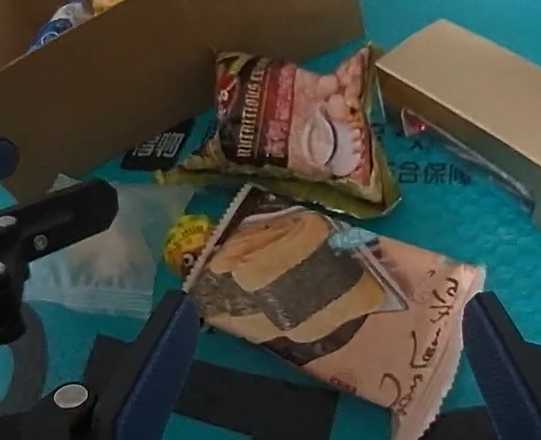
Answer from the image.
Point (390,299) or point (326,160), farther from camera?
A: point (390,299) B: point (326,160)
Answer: B
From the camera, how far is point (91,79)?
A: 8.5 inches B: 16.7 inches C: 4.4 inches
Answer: A
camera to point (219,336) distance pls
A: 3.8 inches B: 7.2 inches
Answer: B
